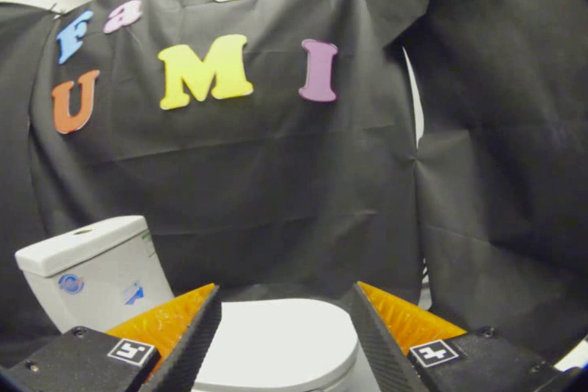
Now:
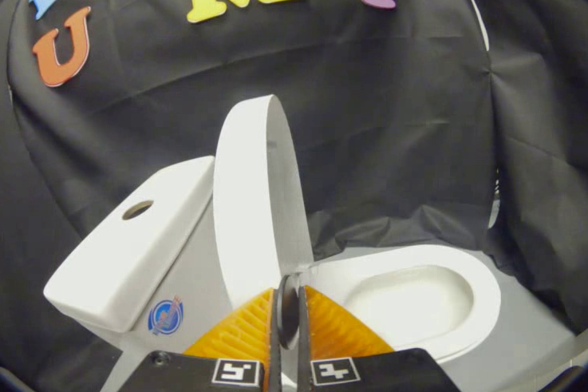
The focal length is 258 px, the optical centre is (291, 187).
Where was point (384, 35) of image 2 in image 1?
[319, 129]
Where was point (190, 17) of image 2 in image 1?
[162, 104]
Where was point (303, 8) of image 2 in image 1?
[248, 103]
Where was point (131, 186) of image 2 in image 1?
hidden
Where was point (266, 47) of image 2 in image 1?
[216, 139]
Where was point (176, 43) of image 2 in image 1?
[151, 123]
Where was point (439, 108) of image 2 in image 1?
[369, 198]
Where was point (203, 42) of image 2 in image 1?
[169, 127]
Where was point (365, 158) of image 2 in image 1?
[296, 242]
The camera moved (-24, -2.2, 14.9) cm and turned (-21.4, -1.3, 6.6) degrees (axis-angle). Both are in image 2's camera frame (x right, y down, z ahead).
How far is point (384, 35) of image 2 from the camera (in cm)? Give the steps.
In image 1: (319, 129)
Lens distortion: too large to triangulate
Estimated depth ≈ 70.7 cm
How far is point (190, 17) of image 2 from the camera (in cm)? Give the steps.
In image 1: (162, 104)
Lens distortion: too large to triangulate
Estimated depth ≈ 56.7 cm
